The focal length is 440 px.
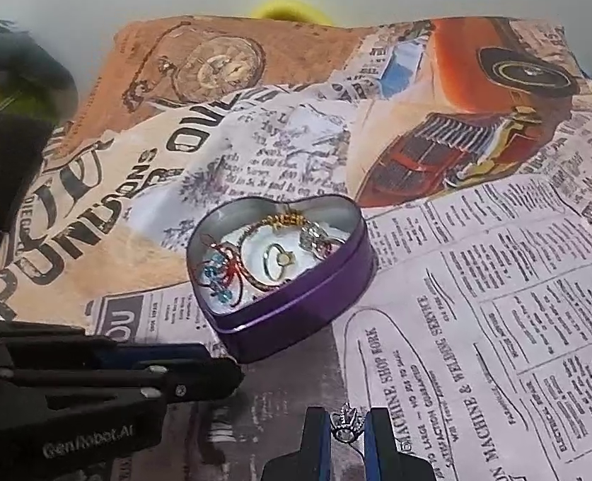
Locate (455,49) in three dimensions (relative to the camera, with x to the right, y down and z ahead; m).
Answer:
(0.224, -0.291, 0.572)

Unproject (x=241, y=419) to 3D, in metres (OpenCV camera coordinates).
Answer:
(-0.024, 0.075, 0.175)

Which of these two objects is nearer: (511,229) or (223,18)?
(511,229)

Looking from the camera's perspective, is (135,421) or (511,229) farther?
(511,229)

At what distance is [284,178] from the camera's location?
1.027 ft

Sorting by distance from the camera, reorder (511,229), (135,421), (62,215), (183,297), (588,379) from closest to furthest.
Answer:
(135,421), (588,379), (511,229), (183,297), (62,215)

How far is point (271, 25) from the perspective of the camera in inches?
29.60

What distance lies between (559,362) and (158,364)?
170 mm

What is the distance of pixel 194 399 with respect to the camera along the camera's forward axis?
0.172 metres

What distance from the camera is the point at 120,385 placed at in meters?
0.140

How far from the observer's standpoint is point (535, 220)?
236mm

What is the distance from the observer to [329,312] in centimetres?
21.4

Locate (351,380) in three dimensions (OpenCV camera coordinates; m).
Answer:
(0.023, 0.059, 0.178)

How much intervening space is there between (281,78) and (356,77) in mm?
114

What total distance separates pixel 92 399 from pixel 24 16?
1876 mm

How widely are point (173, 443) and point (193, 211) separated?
0.580ft

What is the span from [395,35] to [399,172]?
0.530 meters

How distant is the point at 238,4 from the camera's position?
128.3 cm

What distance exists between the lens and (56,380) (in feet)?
0.411

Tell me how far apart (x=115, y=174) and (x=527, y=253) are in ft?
1.134

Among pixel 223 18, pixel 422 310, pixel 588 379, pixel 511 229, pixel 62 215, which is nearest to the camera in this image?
pixel 588 379

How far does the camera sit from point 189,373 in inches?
6.81

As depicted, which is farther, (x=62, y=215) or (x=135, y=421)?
(x=62, y=215)
